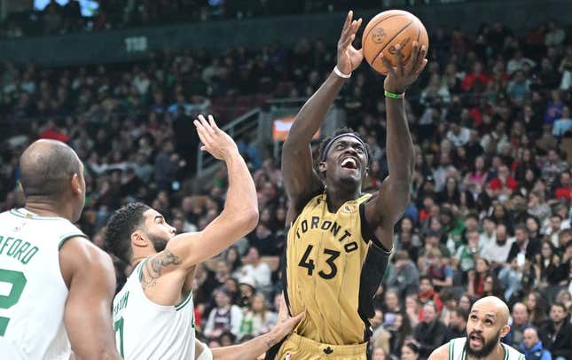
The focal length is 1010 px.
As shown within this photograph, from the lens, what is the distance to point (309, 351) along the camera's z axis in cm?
561

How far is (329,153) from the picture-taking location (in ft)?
19.0

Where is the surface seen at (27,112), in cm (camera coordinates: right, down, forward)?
(-584, -153, 2277)

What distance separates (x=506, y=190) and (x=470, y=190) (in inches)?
20.9

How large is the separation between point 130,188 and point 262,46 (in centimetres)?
541

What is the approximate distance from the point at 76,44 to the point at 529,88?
12446mm

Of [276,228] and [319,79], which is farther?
[319,79]

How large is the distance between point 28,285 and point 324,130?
1415 centimetres

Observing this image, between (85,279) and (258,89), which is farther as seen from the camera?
(258,89)

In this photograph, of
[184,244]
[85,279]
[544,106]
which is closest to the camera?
[85,279]

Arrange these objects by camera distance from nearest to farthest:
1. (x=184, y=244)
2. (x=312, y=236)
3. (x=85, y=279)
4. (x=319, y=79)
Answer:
(x=85, y=279) → (x=184, y=244) → (x=312, y=236) → (x=319, y=79)

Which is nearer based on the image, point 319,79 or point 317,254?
point 317,254

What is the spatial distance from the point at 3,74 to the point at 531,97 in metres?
14.0

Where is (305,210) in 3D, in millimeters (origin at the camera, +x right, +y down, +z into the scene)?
(113, 177, 5824)

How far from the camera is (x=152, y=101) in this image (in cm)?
2172

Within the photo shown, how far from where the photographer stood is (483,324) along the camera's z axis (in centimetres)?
757

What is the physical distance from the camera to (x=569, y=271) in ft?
37.8

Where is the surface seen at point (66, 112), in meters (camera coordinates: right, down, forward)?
(-4.90, -1.51, 22.50)

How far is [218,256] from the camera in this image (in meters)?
14.6

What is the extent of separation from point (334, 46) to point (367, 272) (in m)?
15.8

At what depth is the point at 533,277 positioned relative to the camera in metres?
11.6

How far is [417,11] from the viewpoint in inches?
807

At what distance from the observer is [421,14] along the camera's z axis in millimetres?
20438
